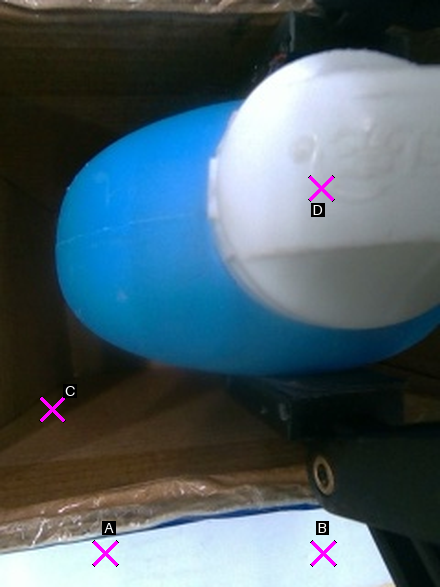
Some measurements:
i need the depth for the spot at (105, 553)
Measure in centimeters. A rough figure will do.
Roughly 24 centimeters.
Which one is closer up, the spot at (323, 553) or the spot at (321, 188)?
The nearer one is the spot at (321, 188).
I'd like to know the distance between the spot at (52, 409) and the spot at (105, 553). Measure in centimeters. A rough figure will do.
Approximately 14 centimeters.
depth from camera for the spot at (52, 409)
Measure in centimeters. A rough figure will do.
I'd estimate 14 centimeters.
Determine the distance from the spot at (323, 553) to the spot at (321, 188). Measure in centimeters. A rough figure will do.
Somewhere around 27 centimeters.
